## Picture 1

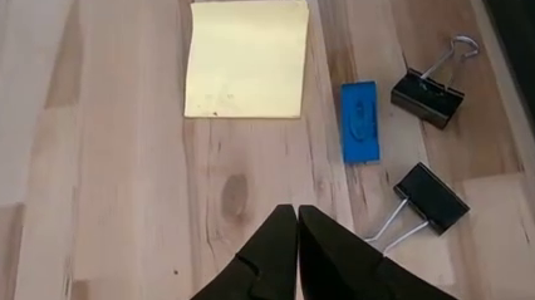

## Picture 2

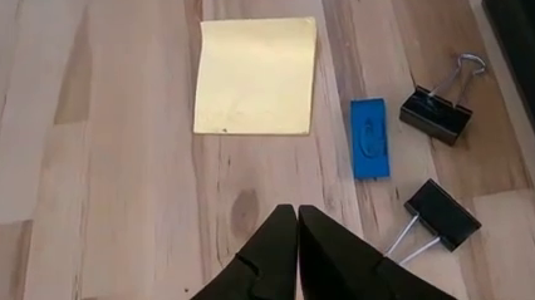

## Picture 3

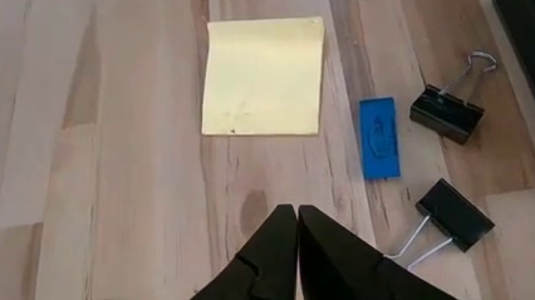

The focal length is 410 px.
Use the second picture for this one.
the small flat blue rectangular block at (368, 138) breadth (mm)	20
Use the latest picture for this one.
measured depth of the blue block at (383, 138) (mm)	227
